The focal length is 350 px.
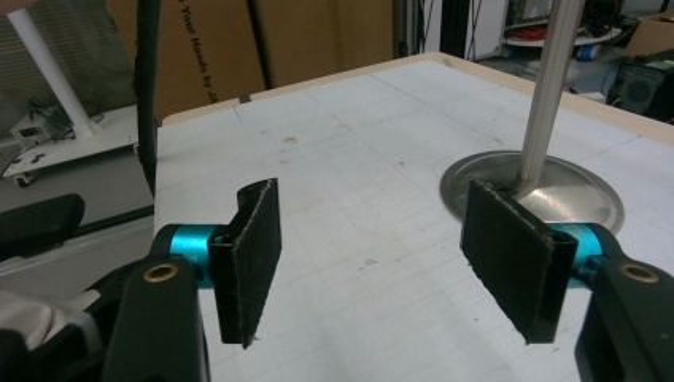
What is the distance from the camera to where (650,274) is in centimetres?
6.4

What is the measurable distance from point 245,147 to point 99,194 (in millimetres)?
1583

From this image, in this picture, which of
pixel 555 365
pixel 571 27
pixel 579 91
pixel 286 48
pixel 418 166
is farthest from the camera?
pixel 579 91

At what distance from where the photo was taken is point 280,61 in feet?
5.26

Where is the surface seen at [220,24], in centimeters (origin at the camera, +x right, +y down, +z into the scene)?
(-49.0, -70.8, 145.6)

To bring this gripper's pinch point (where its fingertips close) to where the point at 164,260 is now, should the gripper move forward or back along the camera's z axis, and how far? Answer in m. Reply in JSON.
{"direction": "back", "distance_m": 0.043}

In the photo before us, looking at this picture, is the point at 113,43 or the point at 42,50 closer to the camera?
the point at 42,50

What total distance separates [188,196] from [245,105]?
25.2 centimetres

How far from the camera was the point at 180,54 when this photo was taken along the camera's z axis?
1445 millimetres

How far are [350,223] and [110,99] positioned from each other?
8.260 feet

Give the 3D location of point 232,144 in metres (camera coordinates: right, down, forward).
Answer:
(-0.138, -0.064, 0.463)

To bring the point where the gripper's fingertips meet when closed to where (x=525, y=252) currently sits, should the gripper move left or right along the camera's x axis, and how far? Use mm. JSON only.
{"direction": "right", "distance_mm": 32}

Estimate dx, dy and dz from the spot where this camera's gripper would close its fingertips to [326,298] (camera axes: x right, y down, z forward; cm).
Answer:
(-1.5, 6.6, 12.9)

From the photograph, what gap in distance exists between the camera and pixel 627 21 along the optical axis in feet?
8.35

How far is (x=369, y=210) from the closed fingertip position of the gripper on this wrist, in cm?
20.5

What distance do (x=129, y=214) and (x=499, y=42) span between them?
99.10 inches

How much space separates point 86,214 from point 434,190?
1706 millimetres

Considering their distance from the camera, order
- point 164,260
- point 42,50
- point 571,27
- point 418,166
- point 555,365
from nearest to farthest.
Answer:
1. point 164,260
2. point 555,365
3. point 571,27
4. point 418,166
5. point 42,50

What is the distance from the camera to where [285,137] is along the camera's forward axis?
461mm

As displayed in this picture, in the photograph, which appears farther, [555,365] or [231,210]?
[231,210]

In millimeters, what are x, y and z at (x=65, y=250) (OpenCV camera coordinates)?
(-1067, 234, 1352)

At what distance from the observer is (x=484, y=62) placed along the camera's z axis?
261.0 cm

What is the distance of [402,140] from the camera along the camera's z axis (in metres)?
0.42

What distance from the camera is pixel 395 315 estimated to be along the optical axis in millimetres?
224

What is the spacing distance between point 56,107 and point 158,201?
7.785ft

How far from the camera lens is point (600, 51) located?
2574mm

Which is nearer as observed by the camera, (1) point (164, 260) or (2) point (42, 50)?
(1) point (164, 260)
